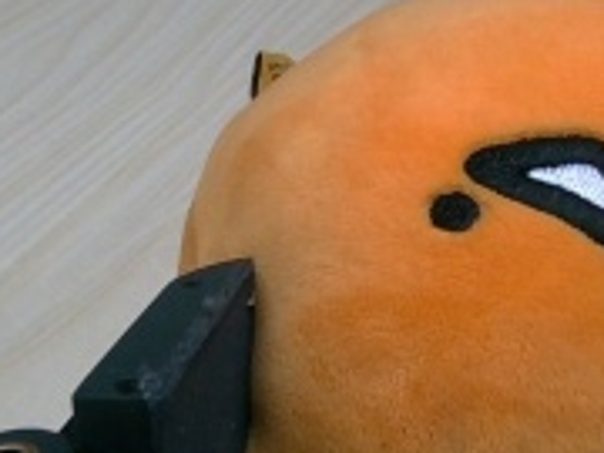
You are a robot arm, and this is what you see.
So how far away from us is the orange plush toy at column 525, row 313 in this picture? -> 81 millimeters.
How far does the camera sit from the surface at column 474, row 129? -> 88 millimeters.
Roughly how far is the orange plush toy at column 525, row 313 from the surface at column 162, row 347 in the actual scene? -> 40 millimeters.
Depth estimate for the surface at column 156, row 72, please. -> 309 millimeters.
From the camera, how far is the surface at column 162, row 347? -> 73 millimeters.
